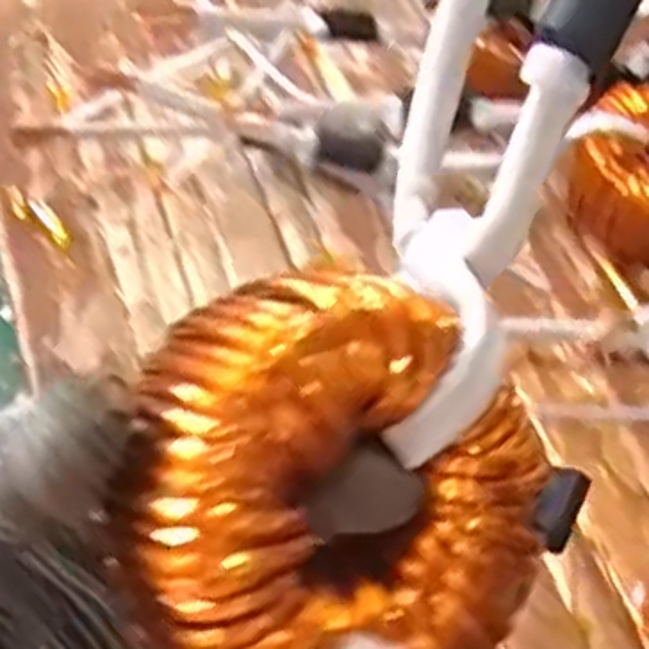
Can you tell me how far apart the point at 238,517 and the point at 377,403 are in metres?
0.032

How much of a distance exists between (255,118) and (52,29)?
0.415ft

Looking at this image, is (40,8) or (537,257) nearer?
(537,257)

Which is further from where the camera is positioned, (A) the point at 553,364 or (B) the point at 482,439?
(A) the point at 553,364

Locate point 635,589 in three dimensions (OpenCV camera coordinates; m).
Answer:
(0.109, 0.093, 0.403)

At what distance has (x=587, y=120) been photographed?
0.490m

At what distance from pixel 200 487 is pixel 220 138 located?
1.149 feet

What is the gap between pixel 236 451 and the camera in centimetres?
18.2

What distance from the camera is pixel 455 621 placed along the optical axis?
21.3 cm

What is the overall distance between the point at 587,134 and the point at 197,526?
35.0 cm

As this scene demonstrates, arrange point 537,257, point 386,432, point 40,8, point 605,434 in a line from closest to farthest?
point 386,432
point 605,434
point 537,257
point 40,8

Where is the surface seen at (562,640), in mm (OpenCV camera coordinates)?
(80, 107, 386)

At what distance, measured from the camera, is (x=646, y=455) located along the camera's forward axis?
43.7 cm

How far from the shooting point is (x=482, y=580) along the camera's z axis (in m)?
0.216

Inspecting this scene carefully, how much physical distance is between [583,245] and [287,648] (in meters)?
0.351

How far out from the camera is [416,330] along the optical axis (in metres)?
0.200

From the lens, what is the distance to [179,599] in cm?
18.2

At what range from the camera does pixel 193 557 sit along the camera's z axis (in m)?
0.181

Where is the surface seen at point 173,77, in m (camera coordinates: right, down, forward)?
(-0.073, -0.119, 0.557)

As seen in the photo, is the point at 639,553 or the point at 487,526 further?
the point at 639,553

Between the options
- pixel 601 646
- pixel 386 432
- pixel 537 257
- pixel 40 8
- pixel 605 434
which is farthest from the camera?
pixel 40 8

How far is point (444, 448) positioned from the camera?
20.4 cm

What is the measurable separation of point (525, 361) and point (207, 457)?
29.7 centimetres
